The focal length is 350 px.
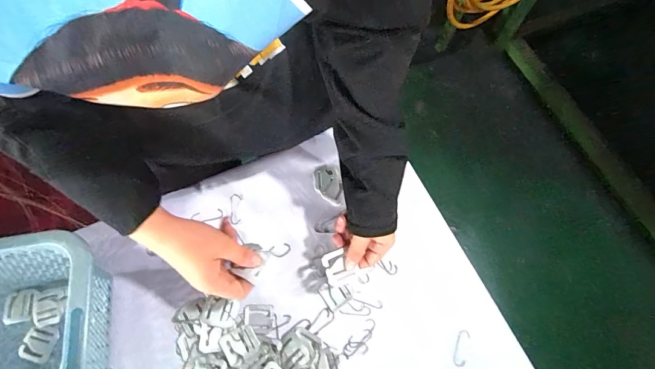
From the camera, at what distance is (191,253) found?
1.078 ft

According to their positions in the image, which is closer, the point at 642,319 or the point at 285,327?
the point at 285,327

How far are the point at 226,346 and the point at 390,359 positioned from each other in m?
0.207

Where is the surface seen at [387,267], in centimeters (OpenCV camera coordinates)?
(8.3, 11.3, 47.3)

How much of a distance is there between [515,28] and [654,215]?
85.0 centimetres

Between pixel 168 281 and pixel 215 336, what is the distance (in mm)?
100

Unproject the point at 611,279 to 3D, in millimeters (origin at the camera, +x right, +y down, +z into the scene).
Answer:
(1050, 353, 1276)

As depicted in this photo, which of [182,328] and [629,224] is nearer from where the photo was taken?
[182,328]

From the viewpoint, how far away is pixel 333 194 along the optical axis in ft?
1.652

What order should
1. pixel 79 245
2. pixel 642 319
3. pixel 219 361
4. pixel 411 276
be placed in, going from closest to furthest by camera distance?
pixel 79 245
pixel 219 361
pixel 411 276
pixel 642 319

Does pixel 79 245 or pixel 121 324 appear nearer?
pixel 79 245

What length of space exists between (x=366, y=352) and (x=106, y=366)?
316mm

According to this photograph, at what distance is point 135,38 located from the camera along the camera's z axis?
7.14 inches

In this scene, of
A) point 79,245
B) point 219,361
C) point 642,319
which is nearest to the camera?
point 79,245

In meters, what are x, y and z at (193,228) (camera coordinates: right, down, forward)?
(-0.130, 0.043, 0.335)

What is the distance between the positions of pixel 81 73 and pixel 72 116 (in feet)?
0.481

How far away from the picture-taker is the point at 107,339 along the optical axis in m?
0.423

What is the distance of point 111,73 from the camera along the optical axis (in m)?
0.191

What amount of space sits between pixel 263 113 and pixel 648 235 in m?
1.503

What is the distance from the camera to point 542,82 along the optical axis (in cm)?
135.6

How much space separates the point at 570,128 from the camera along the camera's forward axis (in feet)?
4.330

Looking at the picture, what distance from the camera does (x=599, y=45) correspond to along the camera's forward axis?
1487mm

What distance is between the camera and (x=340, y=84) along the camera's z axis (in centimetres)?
34.4
